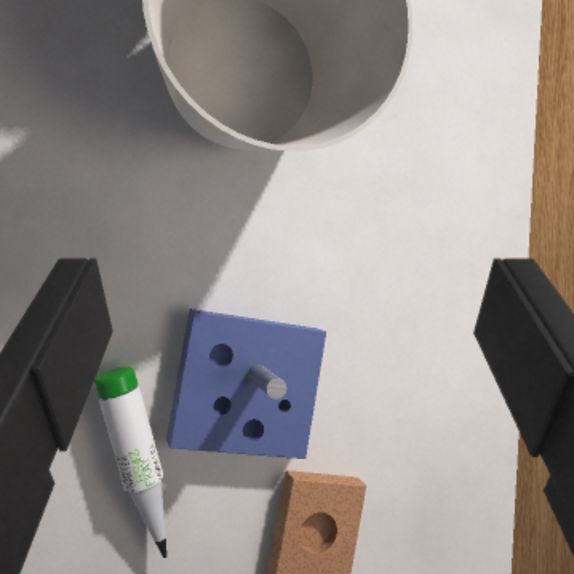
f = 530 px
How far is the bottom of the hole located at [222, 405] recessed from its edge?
0.3 inches
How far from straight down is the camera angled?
19 degrees
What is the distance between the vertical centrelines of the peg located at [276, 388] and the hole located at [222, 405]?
0.8 inches
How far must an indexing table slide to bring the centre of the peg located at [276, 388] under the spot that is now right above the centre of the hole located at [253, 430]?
1.0 inches
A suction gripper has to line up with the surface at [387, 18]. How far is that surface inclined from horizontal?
79 degrees
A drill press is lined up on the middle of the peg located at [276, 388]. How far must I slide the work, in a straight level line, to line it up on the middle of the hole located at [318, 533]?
3.4 inches
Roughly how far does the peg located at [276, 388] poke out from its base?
1.2 inches
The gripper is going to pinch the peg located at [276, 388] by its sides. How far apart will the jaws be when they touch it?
0.3 inches
